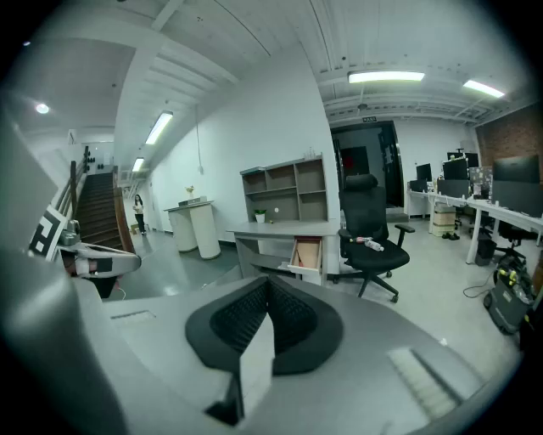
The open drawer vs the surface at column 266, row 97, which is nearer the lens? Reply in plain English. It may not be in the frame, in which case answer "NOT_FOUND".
Comparing the open drawer with the surface at column 266, row 97, the nearer to the camera is the open drawer.
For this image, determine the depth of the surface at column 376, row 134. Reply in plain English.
The camera is separated from the surface at column 376, row 134 by 2.65 m.
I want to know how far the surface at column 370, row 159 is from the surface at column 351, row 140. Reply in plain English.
The Euclidean distance from the surface at column 370, row 159 to the surface at column 351, row 140 measures 0.76 m.
